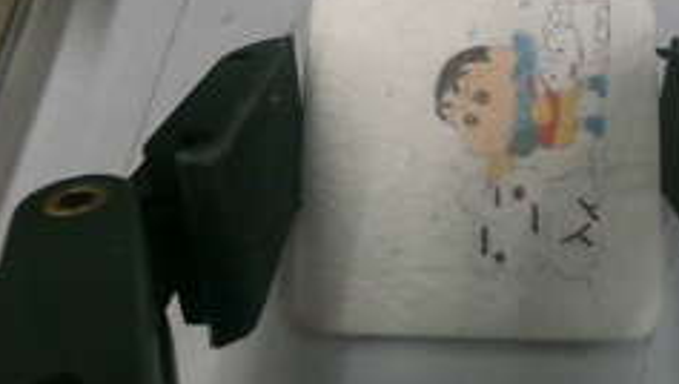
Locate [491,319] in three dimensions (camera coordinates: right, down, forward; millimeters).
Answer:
(22, 18, 88)

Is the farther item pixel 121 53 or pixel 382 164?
pixel 121 53

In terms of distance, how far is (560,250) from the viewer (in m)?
0.09

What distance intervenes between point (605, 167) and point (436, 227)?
26mm

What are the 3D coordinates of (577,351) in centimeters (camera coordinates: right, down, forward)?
(3.8, 2.6, 9.8)

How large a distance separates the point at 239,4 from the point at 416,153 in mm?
45

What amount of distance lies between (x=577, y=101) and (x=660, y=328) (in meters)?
0.04

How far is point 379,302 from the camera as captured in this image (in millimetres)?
91

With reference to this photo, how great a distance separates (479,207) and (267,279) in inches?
1.20

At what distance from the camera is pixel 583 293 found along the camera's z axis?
86 mm

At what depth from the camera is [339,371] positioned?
0.344ft

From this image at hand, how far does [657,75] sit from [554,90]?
0.052 feet

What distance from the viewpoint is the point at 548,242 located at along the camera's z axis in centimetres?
8.6

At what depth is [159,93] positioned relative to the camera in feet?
0.37

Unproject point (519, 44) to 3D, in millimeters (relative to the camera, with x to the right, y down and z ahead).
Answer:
(26, -21, 87)

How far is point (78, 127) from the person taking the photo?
0.12 metres

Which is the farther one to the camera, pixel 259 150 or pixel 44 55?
pixel 44 55

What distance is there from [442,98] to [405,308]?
0.100 ft

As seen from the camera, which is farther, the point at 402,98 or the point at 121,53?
the point at 121,53

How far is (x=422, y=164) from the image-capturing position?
0.293 feet

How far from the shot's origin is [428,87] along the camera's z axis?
0.09 meters
